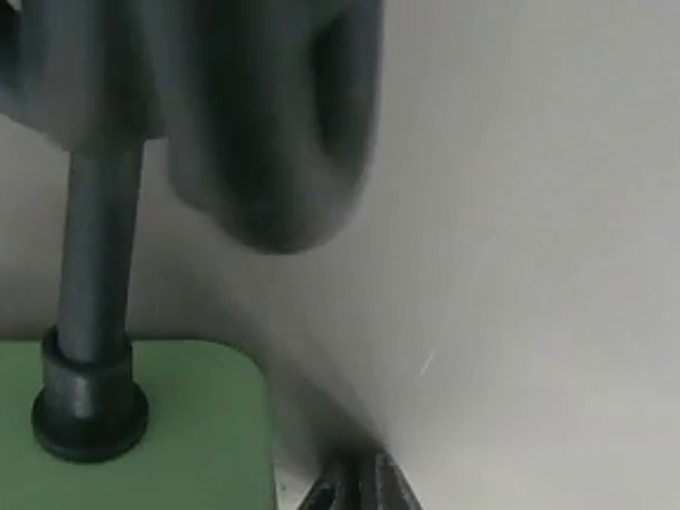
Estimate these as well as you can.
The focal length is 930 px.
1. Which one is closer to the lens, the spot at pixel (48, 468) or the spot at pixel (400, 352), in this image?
The spot at pixel (48, 468) is nearer the lens.
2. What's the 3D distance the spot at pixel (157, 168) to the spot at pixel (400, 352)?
Roughly 0.044 metres.
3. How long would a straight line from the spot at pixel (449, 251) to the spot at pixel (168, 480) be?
Roughly 0.045 metres in a straight line.
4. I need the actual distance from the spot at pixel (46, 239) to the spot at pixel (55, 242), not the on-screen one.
Roughly 0.001 metres.
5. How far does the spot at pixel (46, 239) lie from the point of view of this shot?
I'd say 0.116 metres.
